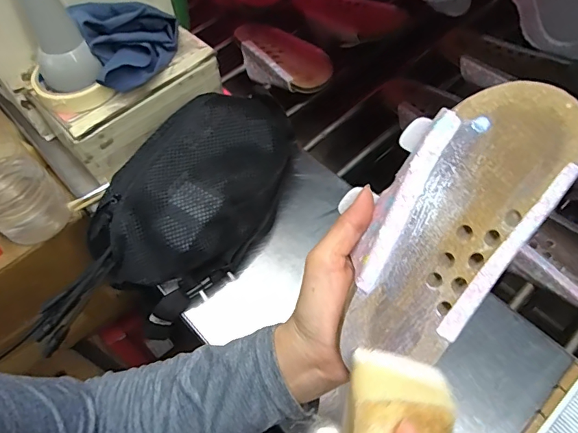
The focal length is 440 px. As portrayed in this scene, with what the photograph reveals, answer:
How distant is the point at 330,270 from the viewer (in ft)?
0.879

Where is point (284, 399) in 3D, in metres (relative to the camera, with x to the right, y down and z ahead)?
(-0.003, 0.116, 0.281)

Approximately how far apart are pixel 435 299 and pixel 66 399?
25.2 centimetres

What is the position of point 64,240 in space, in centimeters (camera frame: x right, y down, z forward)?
(-31.4, 3.4, 62.3)

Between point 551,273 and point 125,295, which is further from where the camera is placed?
point 125,295

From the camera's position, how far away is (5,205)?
52.7cm

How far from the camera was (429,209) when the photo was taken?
0.841 feet

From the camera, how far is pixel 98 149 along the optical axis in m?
0.488

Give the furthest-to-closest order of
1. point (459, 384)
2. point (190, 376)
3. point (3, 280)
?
point (3, 280) > point (459, 384) > point (190, 376)

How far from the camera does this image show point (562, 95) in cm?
25.9

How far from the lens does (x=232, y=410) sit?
0.953 feet

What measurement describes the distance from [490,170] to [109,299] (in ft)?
2.439

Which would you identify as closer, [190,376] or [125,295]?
[190,376]

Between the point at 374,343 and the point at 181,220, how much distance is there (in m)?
0.247

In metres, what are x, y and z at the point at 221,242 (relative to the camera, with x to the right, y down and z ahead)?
(-0.069, 0.027, 0.453)

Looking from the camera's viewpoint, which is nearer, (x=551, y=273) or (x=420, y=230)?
(x=420, y=230)

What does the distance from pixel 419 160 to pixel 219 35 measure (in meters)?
0.624

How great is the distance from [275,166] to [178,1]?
0.286m

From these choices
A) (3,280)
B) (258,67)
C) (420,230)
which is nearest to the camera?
(420,230)

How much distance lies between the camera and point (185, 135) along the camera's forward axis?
453 mm

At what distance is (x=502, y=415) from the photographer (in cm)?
38.2

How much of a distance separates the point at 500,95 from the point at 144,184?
323 mm

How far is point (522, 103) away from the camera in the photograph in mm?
258
